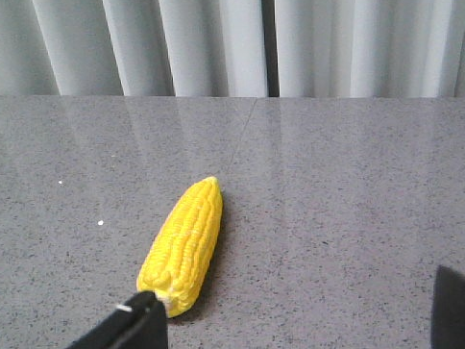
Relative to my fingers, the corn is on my left.
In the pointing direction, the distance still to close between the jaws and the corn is 8.5in.
